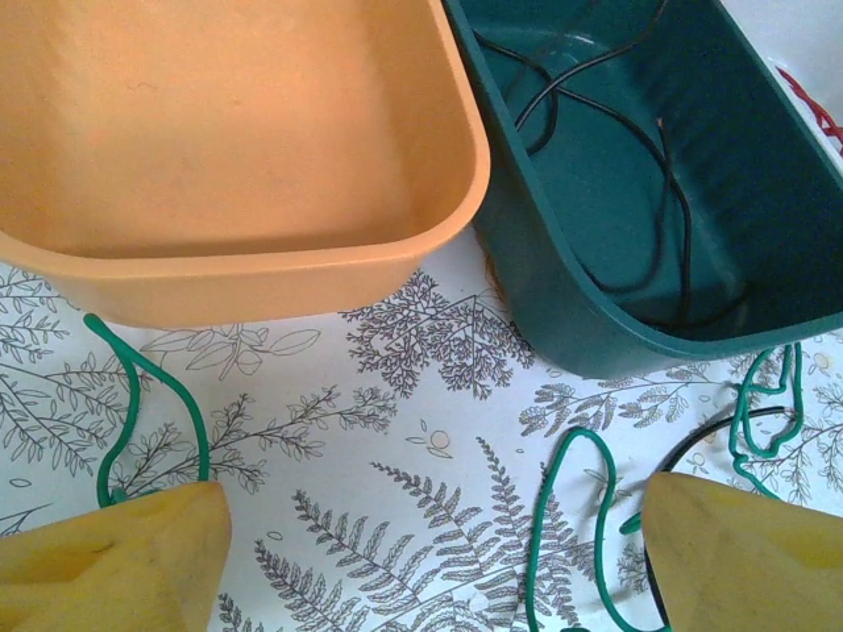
Question: Swinging the camera to the right, is the orange bin located at [217, 161] lost from view later or earlier than the middle of the current shot?
Answer: earlier

Question: In normalised coordinates running from -1 at the right edge to +1 at the left edge, is the orange bin located at [217, 161]'s horizontal coordinate positive or negative?
Answer: positive

